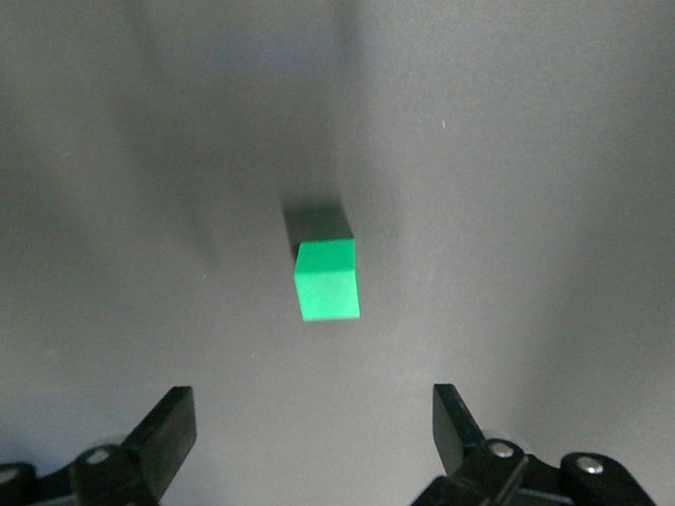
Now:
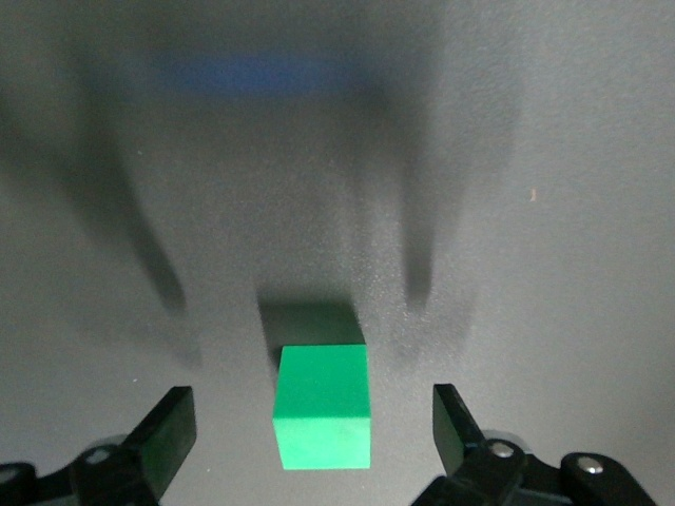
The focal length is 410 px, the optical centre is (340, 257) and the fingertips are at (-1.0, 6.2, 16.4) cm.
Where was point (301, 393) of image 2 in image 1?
[312, 262]
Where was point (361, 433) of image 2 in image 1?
[351, 285]
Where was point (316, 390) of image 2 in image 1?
[322, 261]
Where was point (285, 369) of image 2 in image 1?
[301, 254]
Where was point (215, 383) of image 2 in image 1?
[254, 272]
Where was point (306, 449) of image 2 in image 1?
[317, 299]
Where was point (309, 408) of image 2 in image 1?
[317, 267]
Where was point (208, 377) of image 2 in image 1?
[248, 269]
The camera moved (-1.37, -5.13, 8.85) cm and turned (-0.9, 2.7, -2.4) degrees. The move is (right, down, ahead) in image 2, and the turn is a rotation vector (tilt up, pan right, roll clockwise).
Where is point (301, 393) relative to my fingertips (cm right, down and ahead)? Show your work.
In image 1: (312, 262)
Lens distortion: small
Without the rotation = (312, 262) rotated by (0.9, -2.7, 2.4) degrees = (292, 254)
Disparity in y = 254 − 393 = -139 px
Pixels from centre = 254 − 257 = -3 px
Depth = (focal length × move down − pixels from centre × move ahead) / disparity = (410 × (-5.13) − (-3) × 8.85) / (-139) = (-2103.3 − (-26.55)) / (-139) = -2076.75 / (-139) = 14.9 cm
Right of the camera = (x − centre x) × depth / focal length = (301 − 340) × 14.9 / 410 = -1.4 cm
Down from the camera = (y − centre y) × depth / focal length = (393 − 257) × 14.9 / 410 = 4.9 cm
Offset = (right, down, depth) − fingertips = (-1.4, 4.9, 14.9) − (-1.0, 6.2, 16.4) = (-0.4, -1.3, -1.5) cm
Is that point where the fingertips would close? maybe
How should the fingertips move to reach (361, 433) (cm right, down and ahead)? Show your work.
In image 1: (351, 285)
Lens distortion: small
Without the rotation = (351, 285) rotated by (0.9, -2.7, 2.4) degrees = (331, 279)
Disparity in y = 279 − 433 = -154 px
Pixels from centre = 279 − 257 = 22 px
Depth = (focal length × move down − pixels from centre × move ahead) / disparity = (410 × (-5.13) − 22 × 8.85) / (-154) = (-2103.3 − 194.7) / (-154) = -2298 / (-154) = 14.9 cm
Right of the camera = (x − centre x) × depth / focal length = (361 − 340) × 14.9 / 410 = 0.8 cm
Down from the camera = (y − centre y) × depth / focal length = (433 − 257) × 14.9 / 410 = 6.4 cm
Offset = (right, down, depth) − fingertips = (0.8, 6.4, 14.9) − (-1.0, 6.2, 16.4) = (1.8, 0.2, -1.5) cm
Is that point where the fingertips would close? yes
